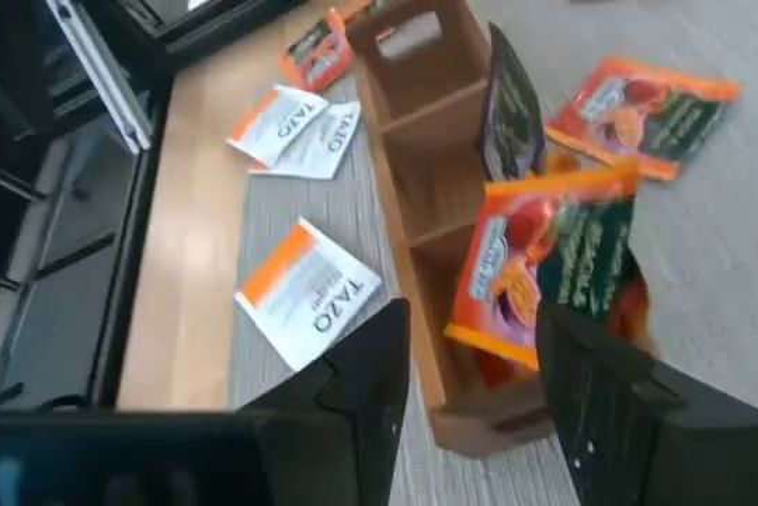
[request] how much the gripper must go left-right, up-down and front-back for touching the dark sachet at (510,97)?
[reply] 0.022 metres right / 0.049 metres up / 0.108 metres forward
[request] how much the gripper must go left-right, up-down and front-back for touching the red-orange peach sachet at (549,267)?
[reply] 0.026 metres right / 0.001 metres up / 0.037 metres forward
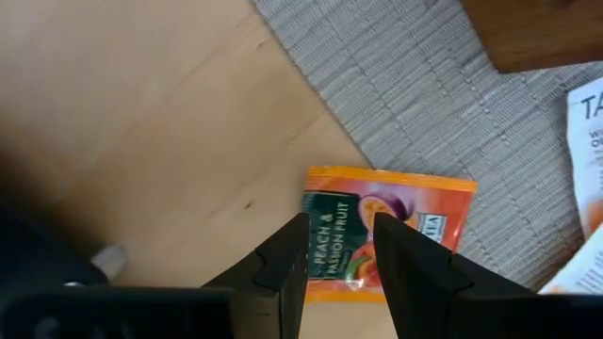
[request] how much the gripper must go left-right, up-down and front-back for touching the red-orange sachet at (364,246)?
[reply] 0.017 metres right / 0.022 metres down / 0.020 metres forward
